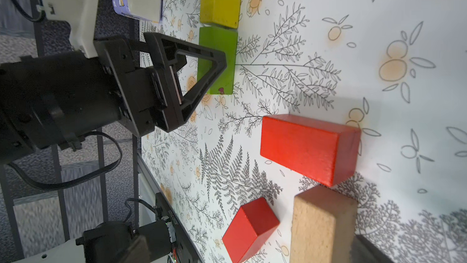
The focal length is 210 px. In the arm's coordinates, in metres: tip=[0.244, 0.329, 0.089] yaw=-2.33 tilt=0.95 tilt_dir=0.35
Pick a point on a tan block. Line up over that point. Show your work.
Tan block: pixel (320, 246)
Spot straight below the gripper: (312, 212)
Gap right in the picture ≈ 0.006 m
Gap up in the picture ≈ -0.018 m
Picture right, in the arm's axes = (cos(yaw), sin(yaw)) = (cos(-2.33), sin(-2.33)) = (-0.688, -0.725)
Picture up, in the arm's axes = (-sin(yaw), cos(yaw)) = (0.725, -0.688)
Move = gap right × picture right + gap up × picture up = 0.006 × (-0.688, -0.725) + (-0.018) × (0.725, -0.688) = (-0.017, 0.008) m
Target = tip + move = (0.244, 0.329) + (-0.017, 0.008) = (0.227, 0.337) m
Distance to move = √((-0.017)² + 0.008²) = 0.019 m
Lined up before moving (within 0.02 m)? 0.019 < 0.02, so yes
